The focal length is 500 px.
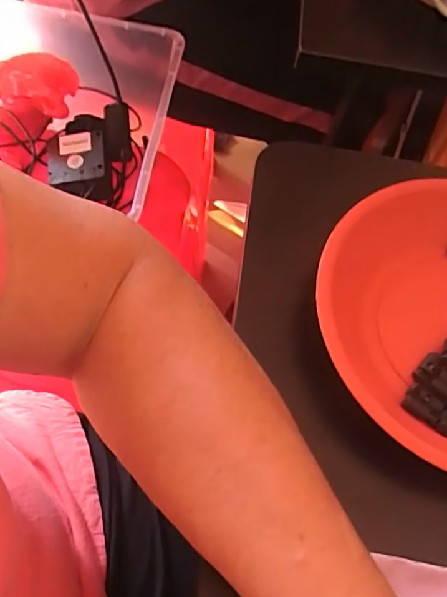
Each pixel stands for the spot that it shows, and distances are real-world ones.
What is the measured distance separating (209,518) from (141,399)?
58mm

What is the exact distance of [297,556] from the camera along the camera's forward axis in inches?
6.92

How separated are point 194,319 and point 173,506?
0.085 m

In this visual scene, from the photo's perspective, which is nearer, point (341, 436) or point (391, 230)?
point (341, 436)

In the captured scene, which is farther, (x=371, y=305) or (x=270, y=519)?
(x=371, y=305)

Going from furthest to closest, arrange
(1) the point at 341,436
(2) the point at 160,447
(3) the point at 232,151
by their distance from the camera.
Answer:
(3) the point at 232,151
(1) the point at 341,436
(2) the point at 160,447

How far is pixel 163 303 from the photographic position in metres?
0.233

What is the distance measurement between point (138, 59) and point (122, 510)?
0.601m

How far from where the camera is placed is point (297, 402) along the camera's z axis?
0.284 metres

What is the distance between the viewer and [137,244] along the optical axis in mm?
243

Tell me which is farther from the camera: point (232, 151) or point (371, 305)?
point (232, 151)

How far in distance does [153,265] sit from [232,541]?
0.130m

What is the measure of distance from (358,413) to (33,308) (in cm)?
18.6

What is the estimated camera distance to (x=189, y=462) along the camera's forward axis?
19.9cm

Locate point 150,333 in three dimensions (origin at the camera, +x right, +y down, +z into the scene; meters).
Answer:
(-0.033, 0.019, 0.224)

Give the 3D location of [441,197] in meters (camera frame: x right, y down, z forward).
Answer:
(0.141, -0.060, 0.347)

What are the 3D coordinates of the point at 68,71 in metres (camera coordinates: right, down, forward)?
(-0.196, -0.271, 0.670)

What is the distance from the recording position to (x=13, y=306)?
196mm

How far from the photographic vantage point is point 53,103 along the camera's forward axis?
0.654 metres

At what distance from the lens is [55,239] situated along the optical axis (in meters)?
0.210

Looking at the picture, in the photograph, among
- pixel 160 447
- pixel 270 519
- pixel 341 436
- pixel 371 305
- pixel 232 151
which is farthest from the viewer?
pixel 232 151

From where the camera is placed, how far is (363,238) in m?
0.326

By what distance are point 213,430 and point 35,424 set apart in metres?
0.244
